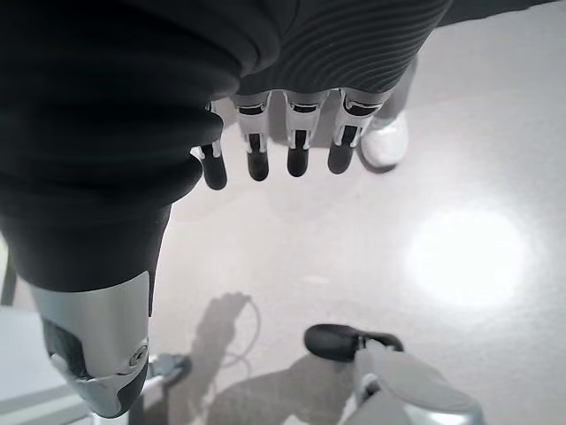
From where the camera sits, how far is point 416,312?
20.06 inches

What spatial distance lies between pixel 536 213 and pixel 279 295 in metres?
0.503

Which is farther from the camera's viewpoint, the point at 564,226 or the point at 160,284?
the point at 160,284

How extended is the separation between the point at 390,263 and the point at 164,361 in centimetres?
49.9

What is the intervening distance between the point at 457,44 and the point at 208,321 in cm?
82.9

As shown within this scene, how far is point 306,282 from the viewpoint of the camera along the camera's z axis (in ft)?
1.907

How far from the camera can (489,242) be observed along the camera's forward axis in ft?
1.635

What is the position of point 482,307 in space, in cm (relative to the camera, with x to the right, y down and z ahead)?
(35.8, 15.7, 48.2)

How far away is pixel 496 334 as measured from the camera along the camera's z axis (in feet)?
1.540

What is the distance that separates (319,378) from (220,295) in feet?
0.883

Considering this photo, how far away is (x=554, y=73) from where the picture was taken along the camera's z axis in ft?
1.712

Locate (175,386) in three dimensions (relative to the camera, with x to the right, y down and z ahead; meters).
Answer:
(-0.232, 0.374, 0.610)

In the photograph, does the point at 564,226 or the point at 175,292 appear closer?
the point at 564,226

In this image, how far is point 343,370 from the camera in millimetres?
530

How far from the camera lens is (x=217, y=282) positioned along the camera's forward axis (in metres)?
0.635

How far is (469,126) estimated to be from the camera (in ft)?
1.798

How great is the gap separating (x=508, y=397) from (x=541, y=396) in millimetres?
48

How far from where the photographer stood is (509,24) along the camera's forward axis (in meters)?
0.569

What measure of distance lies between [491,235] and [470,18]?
0.490m

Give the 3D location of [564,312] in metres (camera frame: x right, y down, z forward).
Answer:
(0.473, 0.154, 0.447)

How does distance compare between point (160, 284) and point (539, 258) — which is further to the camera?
point (160, 284)
